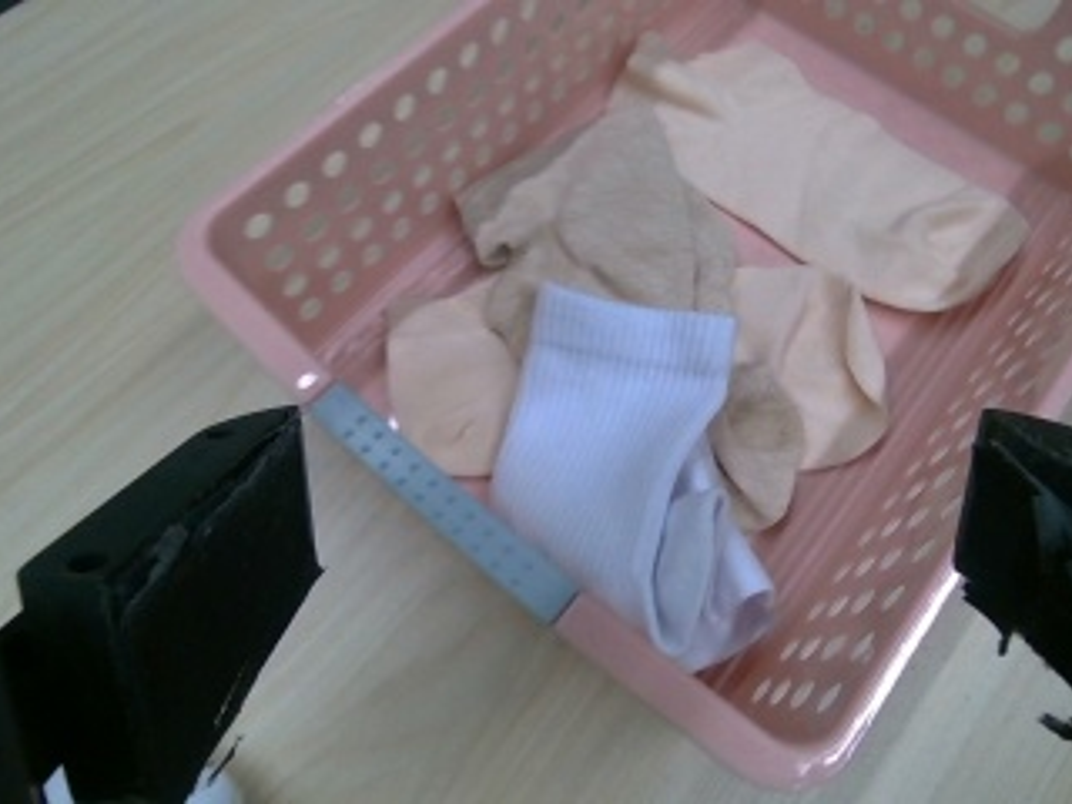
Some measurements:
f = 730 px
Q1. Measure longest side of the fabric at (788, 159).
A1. Approx. 0.172 m.

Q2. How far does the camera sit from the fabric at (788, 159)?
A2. Approx. 0.310 m.

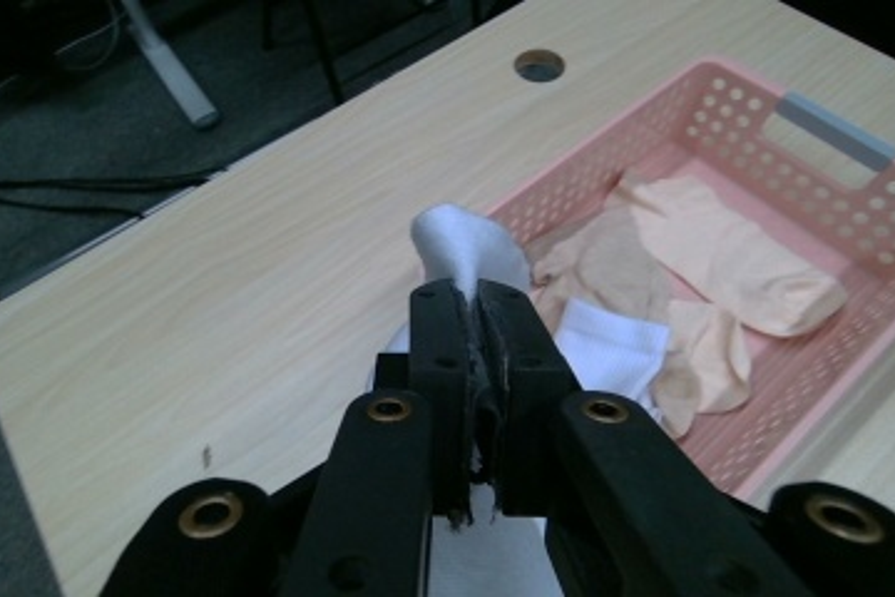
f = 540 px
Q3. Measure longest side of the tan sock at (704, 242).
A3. Approx. 0.170 m.

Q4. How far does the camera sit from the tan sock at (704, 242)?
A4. Approx. 0.416 m.

